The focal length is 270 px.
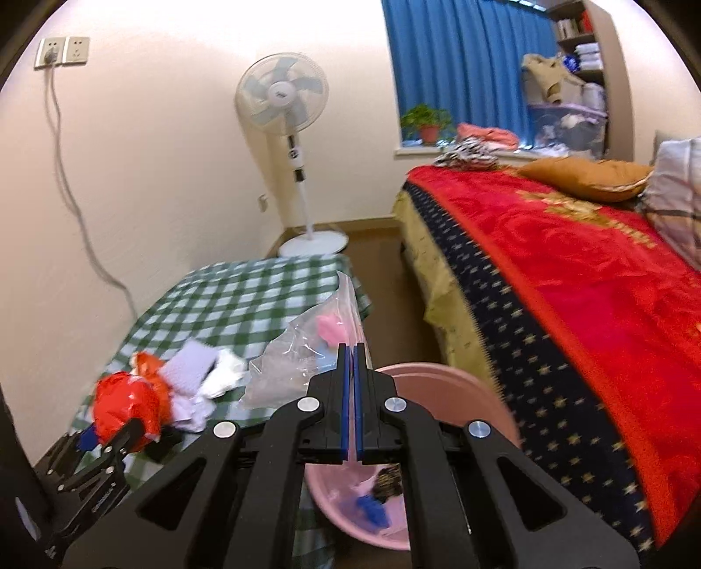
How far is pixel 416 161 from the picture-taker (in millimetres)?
1453

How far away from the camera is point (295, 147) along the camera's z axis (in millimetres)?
1213

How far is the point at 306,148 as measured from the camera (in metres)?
1.38

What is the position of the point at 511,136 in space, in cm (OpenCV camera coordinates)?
(104.6, -98.0, 130.4)

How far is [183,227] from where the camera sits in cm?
69.6

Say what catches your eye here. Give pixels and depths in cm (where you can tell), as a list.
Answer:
- pink bin (443, 390): 34.5 cm
- clear plastic bag (298, 355)
- cable (75, 206)

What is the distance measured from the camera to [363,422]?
7.4 centimetres

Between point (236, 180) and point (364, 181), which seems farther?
point (364, 181)

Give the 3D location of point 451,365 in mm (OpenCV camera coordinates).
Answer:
(193, 148, 475)

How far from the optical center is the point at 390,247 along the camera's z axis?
1.47m

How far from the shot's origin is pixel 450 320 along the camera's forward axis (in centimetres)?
50.3

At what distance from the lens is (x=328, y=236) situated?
1.52 meters

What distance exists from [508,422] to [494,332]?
4.65 inches

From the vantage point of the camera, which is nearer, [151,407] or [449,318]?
[151,407]

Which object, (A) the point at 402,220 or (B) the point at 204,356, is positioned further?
(A) the point at 402,220

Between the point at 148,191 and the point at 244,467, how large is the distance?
0.75 meters

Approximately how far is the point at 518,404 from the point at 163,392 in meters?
0.44

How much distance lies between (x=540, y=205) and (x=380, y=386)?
598mm
